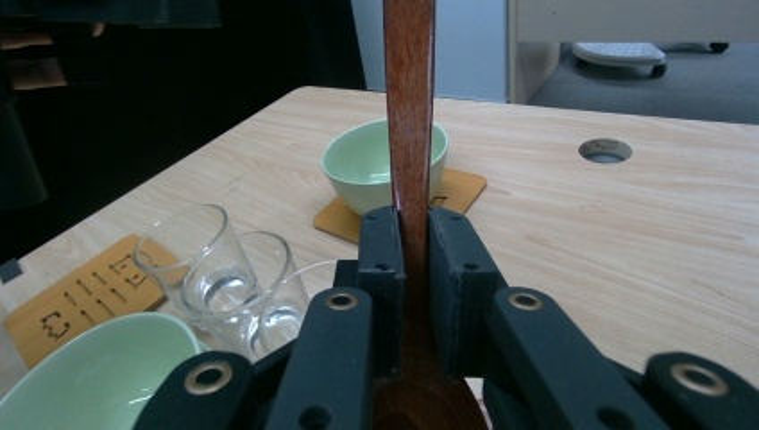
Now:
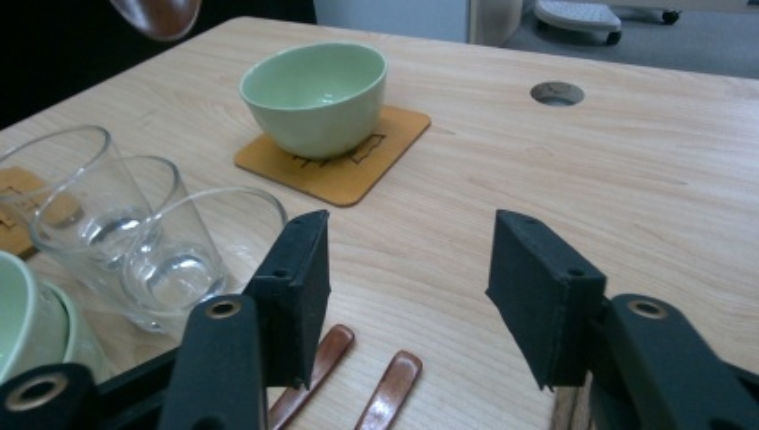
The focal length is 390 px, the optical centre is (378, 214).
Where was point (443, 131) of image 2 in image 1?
[499, 191]
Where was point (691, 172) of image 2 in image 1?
[748, 227]
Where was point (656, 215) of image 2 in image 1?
[713, 271]
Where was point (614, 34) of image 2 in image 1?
[659, 67]
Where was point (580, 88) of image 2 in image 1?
[627, 144]
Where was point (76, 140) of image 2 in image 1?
[196, 216]
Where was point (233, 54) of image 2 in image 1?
[301, 122]
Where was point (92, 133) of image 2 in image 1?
[212, 211]
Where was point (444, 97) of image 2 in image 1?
[497, 158]
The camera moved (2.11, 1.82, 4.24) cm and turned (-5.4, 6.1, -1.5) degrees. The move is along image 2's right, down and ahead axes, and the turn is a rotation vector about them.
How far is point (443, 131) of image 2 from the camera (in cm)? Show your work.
Same point in image 1: (499, 191)
Lens distortion: small
Without the rotation = (499, 191) rotated by (5.4, -6.1, 1.5) degrees = (457, 157)
Disparity in y = 157 - 131 = 26 px
Pixels from centre = 157 - 214 = -57 px
Depth = (focal length × move down - pixels from centre × move ahead) / disparity = (390 × 1.82 - (-57) × 4.24) / 26 = (709.8 - (-241.68)) / 26 = 951.48 / 26 = 36.6 cm
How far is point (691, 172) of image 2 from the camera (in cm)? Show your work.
Same point in image 1: (748, 227)
Lens distortion: small
Without the rotation = (748, 227) rotated by (5.4, -6.1, 1.5) degrees = (676, 199)
Disparity in y = 199 - 172 = 27 px
Pixels from centre = 199 - 214 = -15 px
Depth = (focal length × move down - pixels from centre × move ahead) / disparity = (390 × 1.82 - (-15) × 4.24) / 27 = (709.8 - (-63.6)) / 27 = 773.4 / 27 = 28.6 cm
